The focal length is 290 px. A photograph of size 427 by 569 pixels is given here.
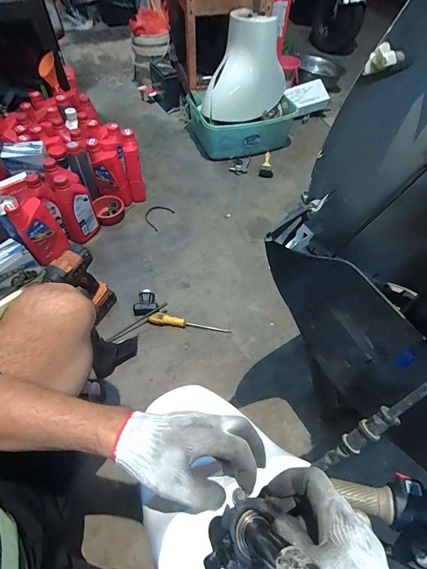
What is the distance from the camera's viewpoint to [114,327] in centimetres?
86.2

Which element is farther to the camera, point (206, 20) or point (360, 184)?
point (206, 20)

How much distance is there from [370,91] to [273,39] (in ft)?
4.04

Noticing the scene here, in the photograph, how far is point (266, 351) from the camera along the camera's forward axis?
2.774 feet

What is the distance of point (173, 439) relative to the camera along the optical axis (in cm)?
27.4

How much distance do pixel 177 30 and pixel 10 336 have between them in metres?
2.01

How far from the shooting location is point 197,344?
84.8cm

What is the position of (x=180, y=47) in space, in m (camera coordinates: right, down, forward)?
(-0.196, -1.353, 1.800)

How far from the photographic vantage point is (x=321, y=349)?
21.56 inches

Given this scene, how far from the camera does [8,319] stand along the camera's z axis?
0.38 m

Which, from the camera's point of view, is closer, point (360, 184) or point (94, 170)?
point (360, 184)

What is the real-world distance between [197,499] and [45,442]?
17.0 cm

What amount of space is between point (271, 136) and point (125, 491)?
1479 millimetres

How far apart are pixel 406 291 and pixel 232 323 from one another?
532mm

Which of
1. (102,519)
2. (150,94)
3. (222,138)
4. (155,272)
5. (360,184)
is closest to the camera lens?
(360,184)

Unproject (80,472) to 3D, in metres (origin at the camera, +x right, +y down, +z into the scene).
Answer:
(-0.312, 0.443, 0.629)

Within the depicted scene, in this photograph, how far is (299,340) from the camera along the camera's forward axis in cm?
86.8

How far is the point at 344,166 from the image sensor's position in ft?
1.15

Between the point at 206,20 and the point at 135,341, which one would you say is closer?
the point at 135,341

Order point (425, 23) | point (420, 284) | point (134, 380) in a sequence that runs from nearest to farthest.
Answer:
point (425, 23), point (420, 284), point (134, 380)

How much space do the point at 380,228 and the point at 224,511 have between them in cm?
39.1

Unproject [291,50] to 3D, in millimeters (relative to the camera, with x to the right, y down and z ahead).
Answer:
(572, -1702, 2304)

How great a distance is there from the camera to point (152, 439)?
278 millimetres
